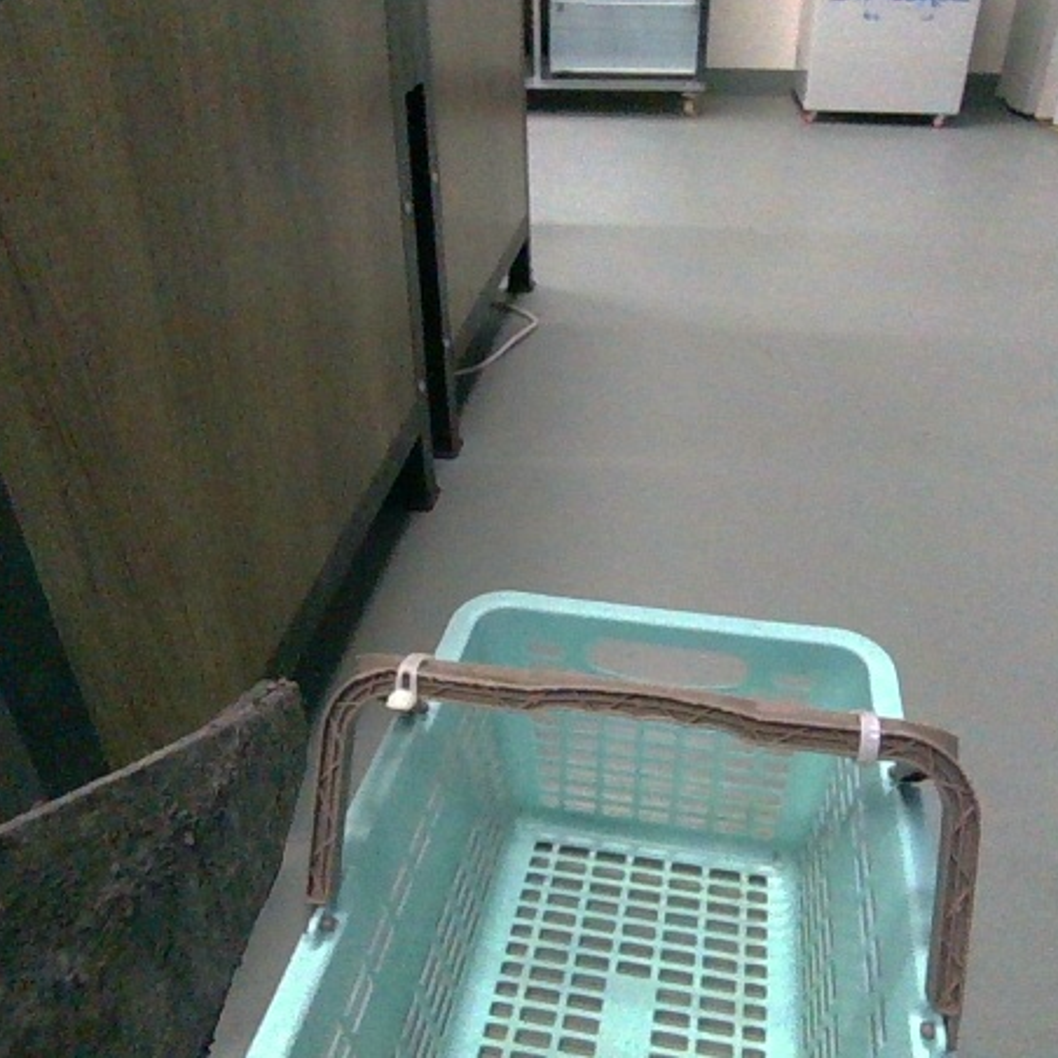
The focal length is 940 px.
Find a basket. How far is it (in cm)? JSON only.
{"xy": [644, 841], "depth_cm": 67.7}
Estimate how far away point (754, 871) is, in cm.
65.6
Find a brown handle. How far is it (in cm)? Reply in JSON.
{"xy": [768, 724], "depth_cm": 37.4}
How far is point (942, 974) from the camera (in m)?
0.37
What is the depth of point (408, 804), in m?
0.49
